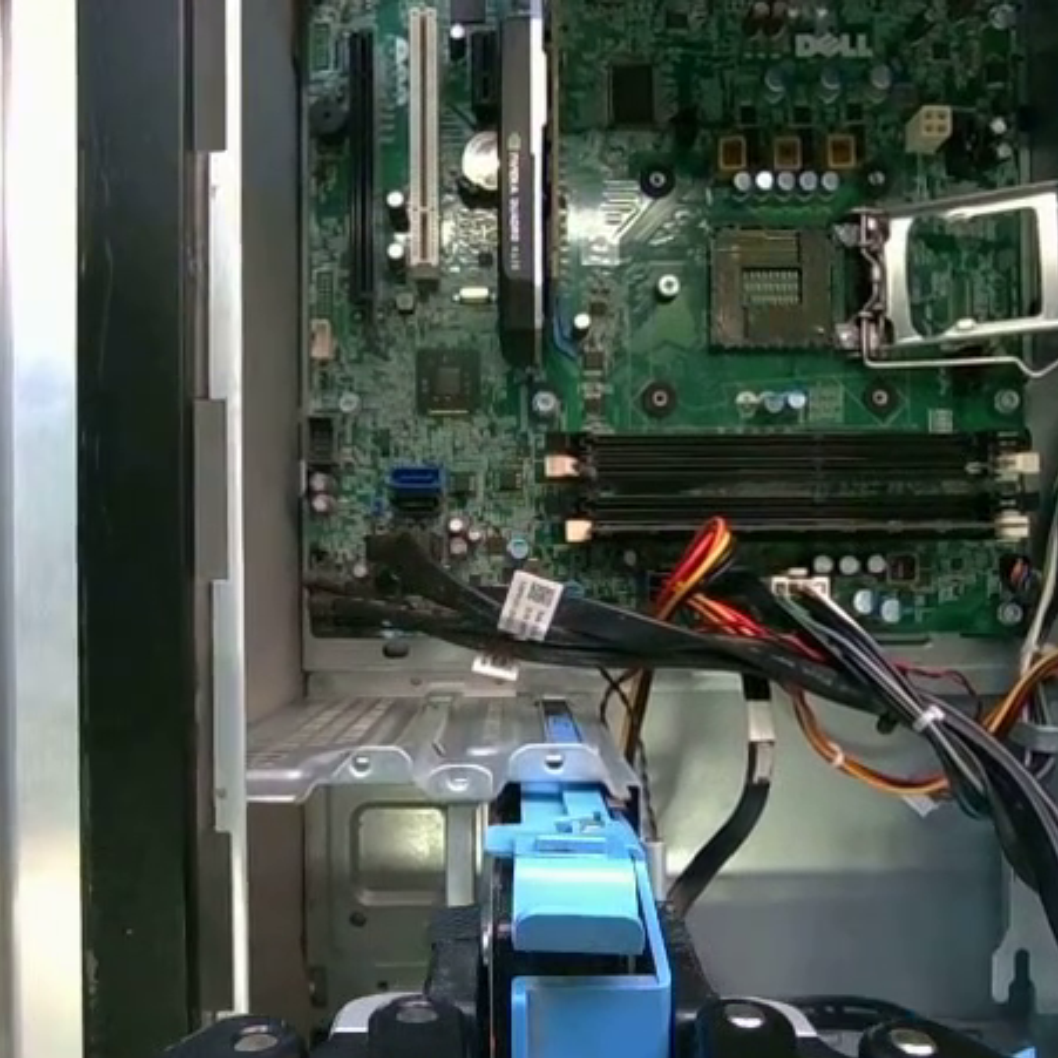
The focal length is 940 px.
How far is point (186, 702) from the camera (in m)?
0.159
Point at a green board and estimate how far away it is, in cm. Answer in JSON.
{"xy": [665, 83], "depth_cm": 31.5}
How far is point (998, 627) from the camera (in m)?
0.314
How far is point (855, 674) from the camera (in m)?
0.258
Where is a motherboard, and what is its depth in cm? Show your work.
Position in the image: (604, 221)
Edges: (310, 317), (1031, 317)
Size in pixels = 1031 - 310 = 721 px
Real size ~ 23.7 cm
Depth = focal length * real size / size in pixels = 940 * 23.7 / 721 = 30.9 cm
